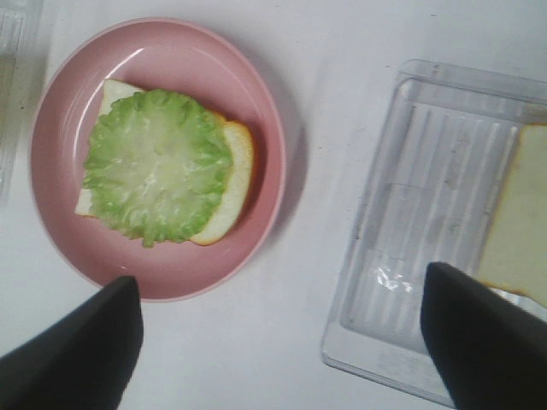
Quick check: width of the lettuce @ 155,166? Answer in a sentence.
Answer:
The lettuce @ 155,166 measures 113 mm across.
